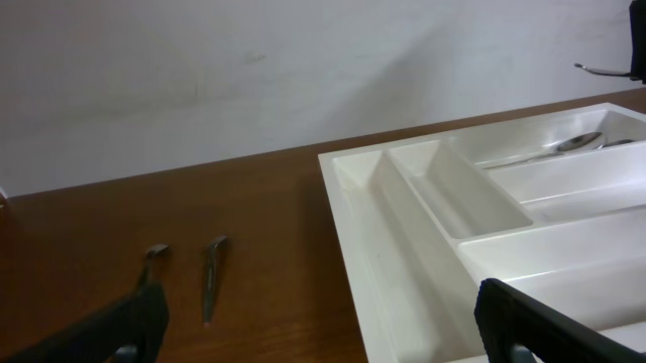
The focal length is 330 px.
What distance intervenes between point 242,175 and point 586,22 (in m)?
0.660

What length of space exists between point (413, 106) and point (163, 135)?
45.1 centimetres

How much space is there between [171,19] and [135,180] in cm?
28.0

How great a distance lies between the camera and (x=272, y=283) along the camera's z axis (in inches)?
12.88

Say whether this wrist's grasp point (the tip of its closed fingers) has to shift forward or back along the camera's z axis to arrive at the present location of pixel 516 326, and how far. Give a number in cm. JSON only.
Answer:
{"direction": "back", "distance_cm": 1.9}

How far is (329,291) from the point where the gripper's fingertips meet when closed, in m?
0.224

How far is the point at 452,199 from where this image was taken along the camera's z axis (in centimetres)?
40.5

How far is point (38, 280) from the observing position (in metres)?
0.379

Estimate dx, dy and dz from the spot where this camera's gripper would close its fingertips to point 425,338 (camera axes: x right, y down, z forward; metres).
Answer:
(0.080, 0.089, 0.162)

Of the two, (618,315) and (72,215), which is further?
(72,215)

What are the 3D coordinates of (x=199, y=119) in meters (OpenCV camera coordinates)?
(-0.216, -0.109, 0.565)

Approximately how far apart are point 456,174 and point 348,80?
0.863 feet

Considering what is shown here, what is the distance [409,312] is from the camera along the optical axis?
0.280 m

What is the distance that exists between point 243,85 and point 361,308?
0.435 m

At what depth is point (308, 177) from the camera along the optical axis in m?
0.501

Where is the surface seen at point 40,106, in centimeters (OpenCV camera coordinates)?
(-45.9, -12.3, 52.5)

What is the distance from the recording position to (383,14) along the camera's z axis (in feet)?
1.732

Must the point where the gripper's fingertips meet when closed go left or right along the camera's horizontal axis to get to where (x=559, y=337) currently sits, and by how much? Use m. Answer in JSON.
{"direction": "right", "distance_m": 0.047}

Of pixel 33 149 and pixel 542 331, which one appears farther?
pixel 33 149

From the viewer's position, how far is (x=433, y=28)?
548 millimetres

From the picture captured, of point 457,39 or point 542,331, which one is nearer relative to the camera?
point 542,331

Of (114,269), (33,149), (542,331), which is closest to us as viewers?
(542,331)

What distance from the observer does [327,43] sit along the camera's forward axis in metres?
0.537

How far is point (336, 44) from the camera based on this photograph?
1.768 ft

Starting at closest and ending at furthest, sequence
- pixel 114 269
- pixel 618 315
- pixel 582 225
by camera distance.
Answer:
pixel 618 315 < pixel 582 225 < pixel 114 269

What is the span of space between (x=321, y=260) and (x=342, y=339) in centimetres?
9.4

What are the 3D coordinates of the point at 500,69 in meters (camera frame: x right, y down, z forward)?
(0.321, -0.207, 0.594)
